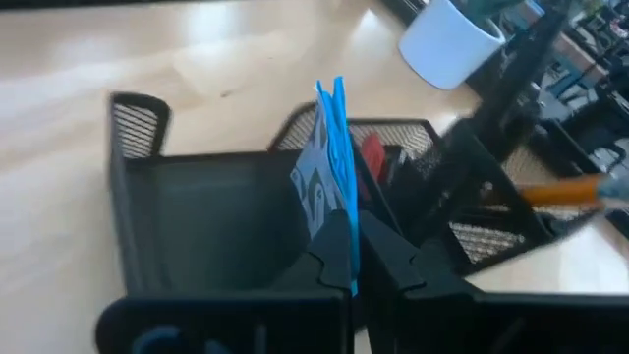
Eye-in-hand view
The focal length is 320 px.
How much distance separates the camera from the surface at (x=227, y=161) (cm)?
17.9 cm.

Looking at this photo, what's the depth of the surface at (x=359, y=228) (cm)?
9.1 cm.

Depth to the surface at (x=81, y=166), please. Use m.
0.142 m.

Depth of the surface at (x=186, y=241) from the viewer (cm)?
14.4 cm.

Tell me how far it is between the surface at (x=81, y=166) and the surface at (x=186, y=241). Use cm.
5.7 cm.

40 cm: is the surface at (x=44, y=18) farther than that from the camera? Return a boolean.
False

